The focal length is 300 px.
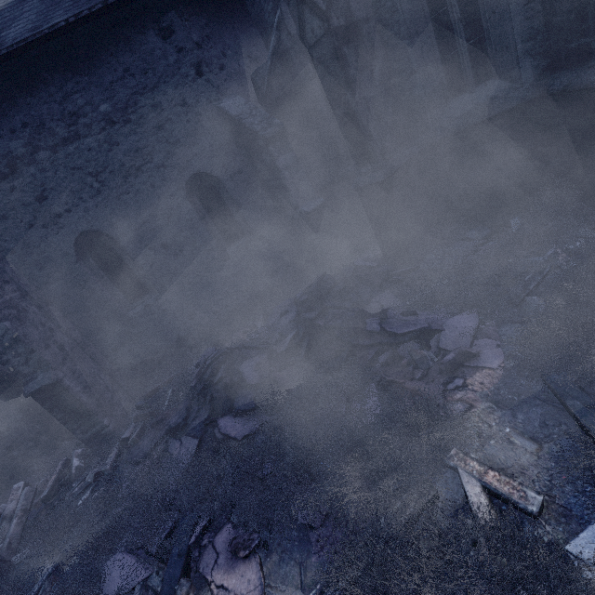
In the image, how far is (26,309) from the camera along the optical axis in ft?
20.6

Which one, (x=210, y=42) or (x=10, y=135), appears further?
(x=210, y=42)

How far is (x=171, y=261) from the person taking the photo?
7562mm

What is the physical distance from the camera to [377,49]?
521 centimetres

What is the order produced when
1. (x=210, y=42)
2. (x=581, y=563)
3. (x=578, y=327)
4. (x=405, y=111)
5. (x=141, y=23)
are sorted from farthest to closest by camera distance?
(x=210, y=42), (x=141, y=23), (x=405, y=111), (x=578, y=327), (x=581, y=563)

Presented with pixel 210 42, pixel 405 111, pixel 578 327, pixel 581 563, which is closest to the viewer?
pixel 581 563

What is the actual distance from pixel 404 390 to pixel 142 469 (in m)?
4.36

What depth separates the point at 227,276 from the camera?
26.5ft

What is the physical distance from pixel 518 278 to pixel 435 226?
7.08 ft

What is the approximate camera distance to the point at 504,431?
10.3 feet

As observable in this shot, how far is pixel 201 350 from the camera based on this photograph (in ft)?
26.1

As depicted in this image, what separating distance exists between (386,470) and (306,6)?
6417mm

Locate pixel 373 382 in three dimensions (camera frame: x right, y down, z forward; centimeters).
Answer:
(110, 124, 432)

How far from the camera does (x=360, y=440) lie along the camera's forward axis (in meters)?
3.61

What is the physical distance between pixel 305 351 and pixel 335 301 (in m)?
1.60

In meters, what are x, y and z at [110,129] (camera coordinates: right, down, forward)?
(-4.07, -3.65, 6.47)

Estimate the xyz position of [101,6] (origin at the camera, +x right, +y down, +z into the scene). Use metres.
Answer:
(-3.58, -5.31, 5.44)

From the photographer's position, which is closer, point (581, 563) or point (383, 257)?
point (581, 563)

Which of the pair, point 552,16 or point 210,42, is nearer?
point 552,16

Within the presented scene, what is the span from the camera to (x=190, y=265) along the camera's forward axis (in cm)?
772

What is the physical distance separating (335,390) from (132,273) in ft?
20.0

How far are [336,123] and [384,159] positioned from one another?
124 inches

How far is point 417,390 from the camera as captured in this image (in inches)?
153
